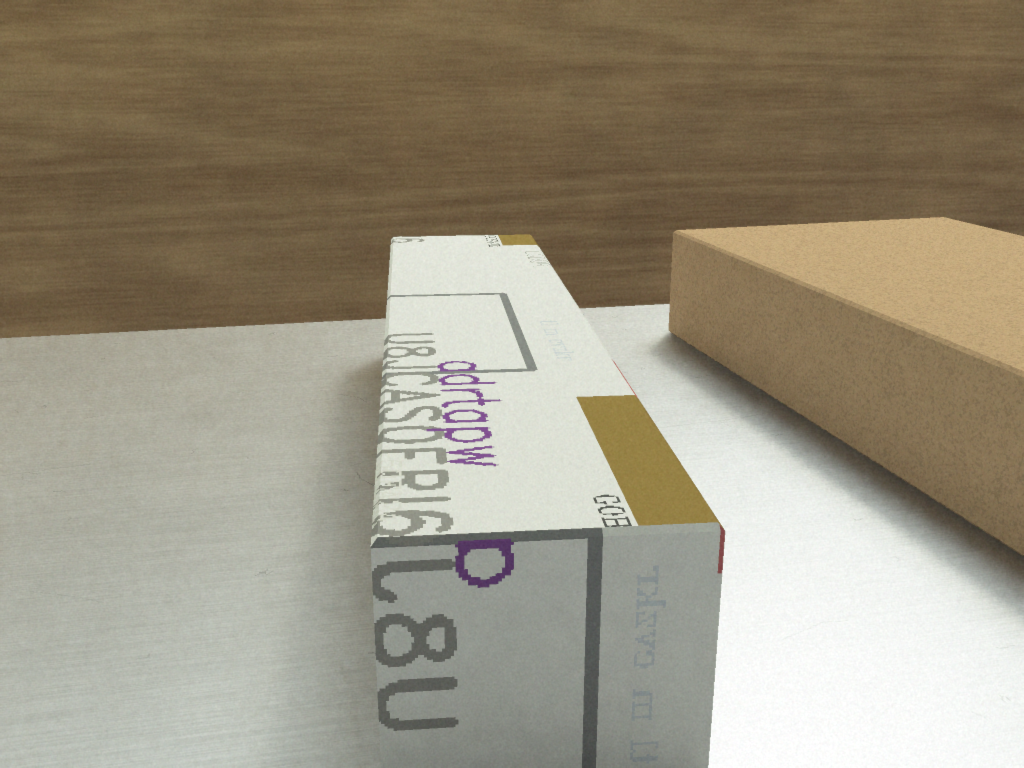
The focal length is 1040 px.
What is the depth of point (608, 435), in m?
0.152
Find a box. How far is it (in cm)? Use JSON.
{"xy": [529, 532], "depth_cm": 12.3}
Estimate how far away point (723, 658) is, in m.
0.161
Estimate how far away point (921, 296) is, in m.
0.244
